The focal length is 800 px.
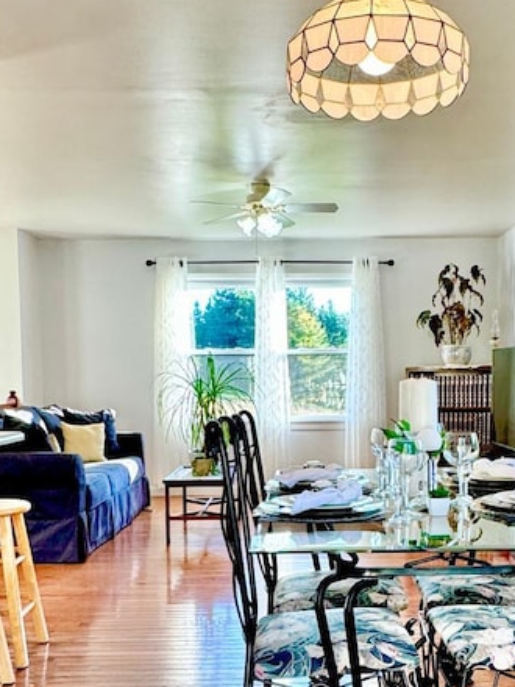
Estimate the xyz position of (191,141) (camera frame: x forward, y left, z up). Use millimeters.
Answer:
(4653, 358, 1100)

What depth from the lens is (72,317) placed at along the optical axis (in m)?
7.87

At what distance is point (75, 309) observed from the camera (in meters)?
7.87

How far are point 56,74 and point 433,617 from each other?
9.17ft

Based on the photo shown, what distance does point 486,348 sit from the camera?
25.3 ft

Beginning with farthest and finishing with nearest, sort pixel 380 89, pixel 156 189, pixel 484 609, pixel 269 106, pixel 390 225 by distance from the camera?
pixel 390 225, pixel 156 189, pixel 269 106, pixel 380 89, pixel 484 609

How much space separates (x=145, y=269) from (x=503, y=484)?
569cm

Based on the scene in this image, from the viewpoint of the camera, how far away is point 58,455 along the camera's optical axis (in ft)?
16.4

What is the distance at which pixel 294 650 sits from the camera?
1.91 m

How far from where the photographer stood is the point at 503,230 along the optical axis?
24.3 ft

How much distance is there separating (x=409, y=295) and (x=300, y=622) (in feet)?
19.9

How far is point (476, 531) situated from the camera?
198 centimetres

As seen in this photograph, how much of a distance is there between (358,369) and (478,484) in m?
4.99

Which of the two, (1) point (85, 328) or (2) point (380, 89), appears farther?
(1) point (85, 328)

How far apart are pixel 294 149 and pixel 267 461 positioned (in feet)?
11.8

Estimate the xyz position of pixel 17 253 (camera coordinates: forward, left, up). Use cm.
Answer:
(733, 209, 76)

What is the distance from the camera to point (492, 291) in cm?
782

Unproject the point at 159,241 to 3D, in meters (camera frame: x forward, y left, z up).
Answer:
(7.86, 0.91, 0.94)

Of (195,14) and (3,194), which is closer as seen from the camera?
(195,14)

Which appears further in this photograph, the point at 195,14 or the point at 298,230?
the point at 298,230

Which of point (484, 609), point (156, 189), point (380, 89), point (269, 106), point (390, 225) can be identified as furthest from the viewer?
point (390, 225)

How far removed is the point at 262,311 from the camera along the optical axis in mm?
7697

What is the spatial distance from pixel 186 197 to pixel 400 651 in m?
4.65
